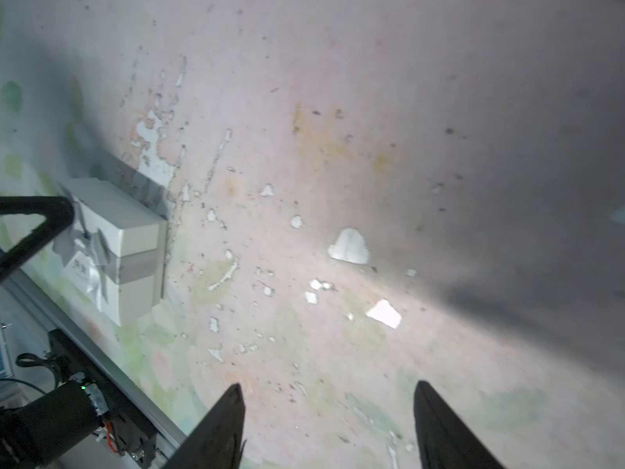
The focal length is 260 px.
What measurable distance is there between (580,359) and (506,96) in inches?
3.83

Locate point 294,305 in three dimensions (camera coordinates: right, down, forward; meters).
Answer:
(-0.010, 0.040, 0.158)

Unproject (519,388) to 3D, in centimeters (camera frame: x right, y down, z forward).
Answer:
(9.0, 6.2, 10.9)

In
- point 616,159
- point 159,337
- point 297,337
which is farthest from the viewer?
point 159,337

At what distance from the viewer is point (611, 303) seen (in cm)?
9.0

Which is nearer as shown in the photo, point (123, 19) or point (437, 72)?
point (437, 72)

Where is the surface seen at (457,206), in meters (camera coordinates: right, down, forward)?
(0.060, -0.011, 0.107)

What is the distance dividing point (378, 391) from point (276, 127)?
0.142 metres

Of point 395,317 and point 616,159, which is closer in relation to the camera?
point 616,159

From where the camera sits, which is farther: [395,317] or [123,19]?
[123,19]

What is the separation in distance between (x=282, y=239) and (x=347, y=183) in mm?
49

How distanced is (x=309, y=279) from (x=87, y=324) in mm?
305

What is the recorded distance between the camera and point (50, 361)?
1.069 feet

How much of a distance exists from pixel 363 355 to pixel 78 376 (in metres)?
0.352

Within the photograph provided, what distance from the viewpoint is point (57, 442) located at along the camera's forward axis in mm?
274

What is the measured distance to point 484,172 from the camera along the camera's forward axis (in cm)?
10.0

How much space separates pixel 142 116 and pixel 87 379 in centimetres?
29.9

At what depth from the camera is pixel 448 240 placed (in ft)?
0.363

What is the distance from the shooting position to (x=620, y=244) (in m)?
0.086

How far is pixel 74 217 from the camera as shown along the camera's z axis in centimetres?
19.7

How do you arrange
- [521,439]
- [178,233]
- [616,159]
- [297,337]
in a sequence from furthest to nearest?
[178,233] → [297,337] → [521,439] → [616,159]

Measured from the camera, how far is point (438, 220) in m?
0.111

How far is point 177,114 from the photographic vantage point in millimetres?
168
